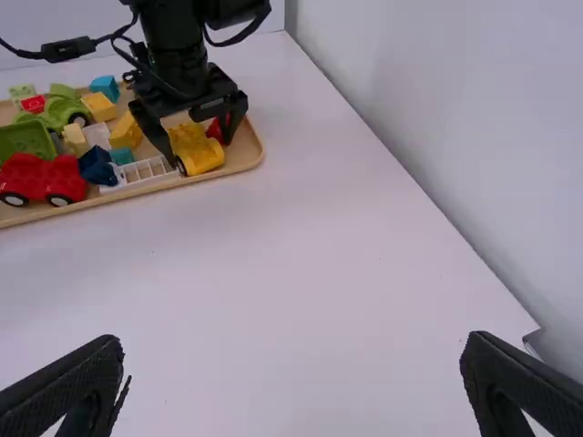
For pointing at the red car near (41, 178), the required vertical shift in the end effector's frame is down.
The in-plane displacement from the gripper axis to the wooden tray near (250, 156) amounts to 6 cm left and 6 cm down.
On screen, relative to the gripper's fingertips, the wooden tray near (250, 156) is higher.
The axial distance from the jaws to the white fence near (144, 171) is 36 cm.
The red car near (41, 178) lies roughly 44 cm from the fingertips.
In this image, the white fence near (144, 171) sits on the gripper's left.
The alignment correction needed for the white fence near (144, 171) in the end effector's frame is 19 cm left and 7 cm down.
